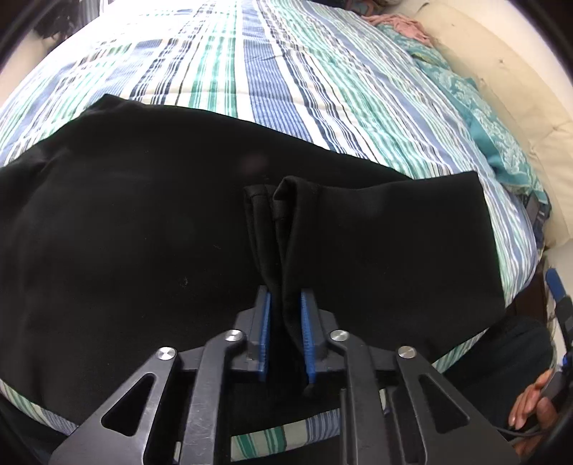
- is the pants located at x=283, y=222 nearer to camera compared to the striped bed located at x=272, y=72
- yes
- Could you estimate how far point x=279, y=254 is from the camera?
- The camera depth at point x=279, y=254 is 4.8 inches.
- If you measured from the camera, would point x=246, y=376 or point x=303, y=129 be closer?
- Looking at point x=246, y=376 and point x=303, y=129, the camera sits closer to point x=246, y=376.
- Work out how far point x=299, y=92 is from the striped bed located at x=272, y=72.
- Point x=299, y=92 and the striped bed located at x=272, y=72 are 2.4 inches apart.
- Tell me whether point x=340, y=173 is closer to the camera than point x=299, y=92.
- yes
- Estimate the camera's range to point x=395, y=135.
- The depth of point x=395, y=135 is 10.5 inches.
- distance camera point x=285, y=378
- The distance from the camera to point x=285, y=378 comes out to 4.1 inches.
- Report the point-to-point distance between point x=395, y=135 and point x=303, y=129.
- As the crow flies, point x=395, y=135 to point x=303, y=129 is 6.4 inches.
